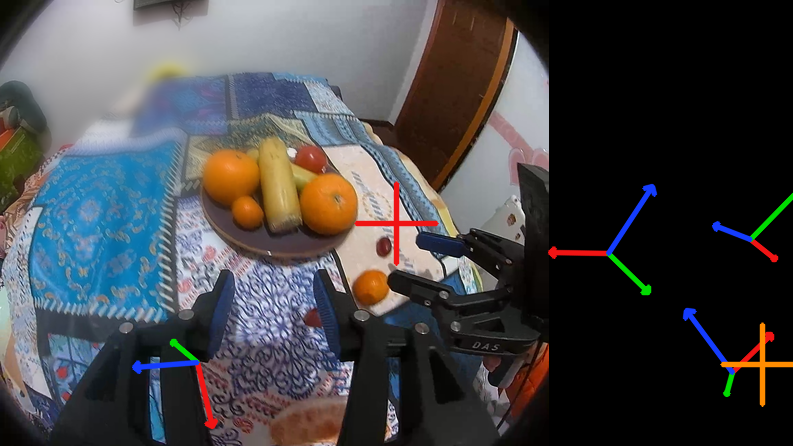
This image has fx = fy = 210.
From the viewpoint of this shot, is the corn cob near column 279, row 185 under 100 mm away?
no
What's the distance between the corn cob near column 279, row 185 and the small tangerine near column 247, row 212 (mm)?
41
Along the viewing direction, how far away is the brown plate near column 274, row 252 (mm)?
192
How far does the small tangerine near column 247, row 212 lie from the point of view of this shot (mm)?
207
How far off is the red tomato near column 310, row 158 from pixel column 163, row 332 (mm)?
256
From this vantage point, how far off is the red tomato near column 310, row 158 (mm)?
268
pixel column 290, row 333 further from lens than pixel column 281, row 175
no
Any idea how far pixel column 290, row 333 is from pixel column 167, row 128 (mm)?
354
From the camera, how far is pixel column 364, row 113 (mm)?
1698
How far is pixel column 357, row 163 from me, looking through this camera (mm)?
343
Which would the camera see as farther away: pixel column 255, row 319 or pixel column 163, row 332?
pixel column 255, row 319
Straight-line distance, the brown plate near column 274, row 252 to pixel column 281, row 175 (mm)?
79
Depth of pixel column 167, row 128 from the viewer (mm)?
304
